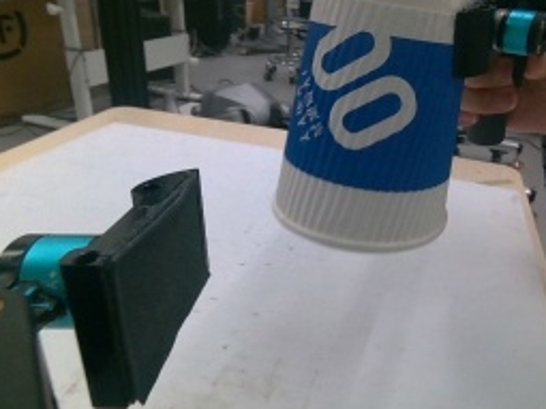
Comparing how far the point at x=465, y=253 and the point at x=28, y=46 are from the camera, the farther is the point at x=28, y=46.
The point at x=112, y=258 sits 70 mm from the camera.
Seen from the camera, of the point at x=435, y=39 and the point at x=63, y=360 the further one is the point at x=63, y=360.
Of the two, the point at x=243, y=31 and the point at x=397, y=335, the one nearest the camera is the point at x=397, y=335.
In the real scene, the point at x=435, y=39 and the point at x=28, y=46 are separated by 2557 mm, point to point.
